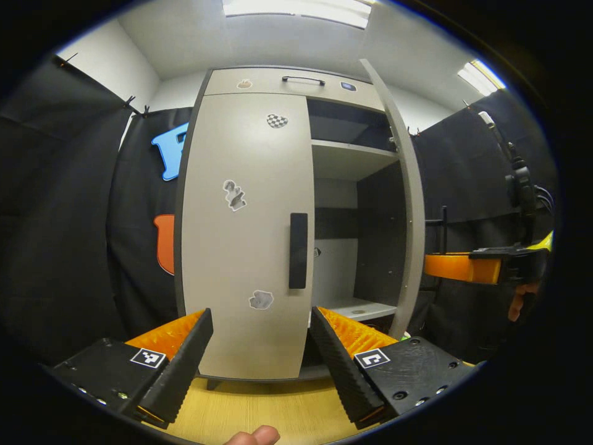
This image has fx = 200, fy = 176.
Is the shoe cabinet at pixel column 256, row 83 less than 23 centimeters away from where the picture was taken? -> no
